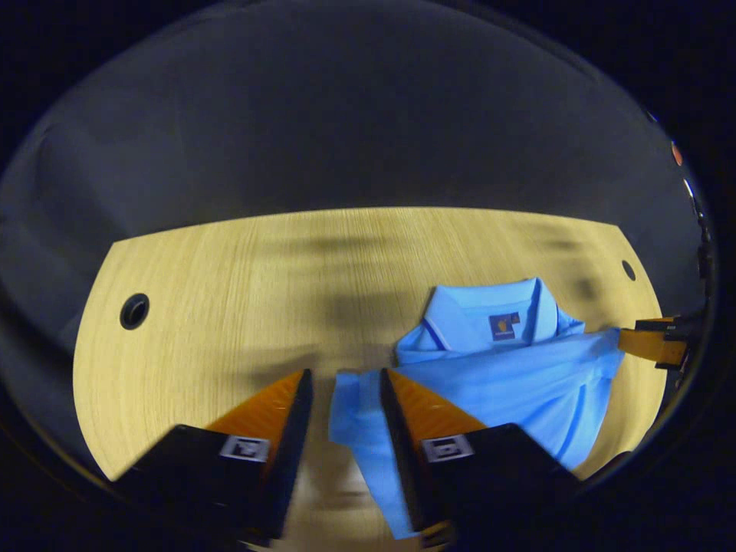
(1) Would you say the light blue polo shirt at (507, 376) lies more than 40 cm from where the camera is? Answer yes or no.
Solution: No
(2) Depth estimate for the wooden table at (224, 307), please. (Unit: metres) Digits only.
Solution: 0.233
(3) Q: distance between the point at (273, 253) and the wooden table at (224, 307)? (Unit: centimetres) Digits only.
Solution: 9.4
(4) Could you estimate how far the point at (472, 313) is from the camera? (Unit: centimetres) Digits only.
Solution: 23.3
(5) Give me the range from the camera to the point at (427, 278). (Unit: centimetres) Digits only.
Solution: 26.3
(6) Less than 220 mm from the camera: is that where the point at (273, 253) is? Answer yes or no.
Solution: No
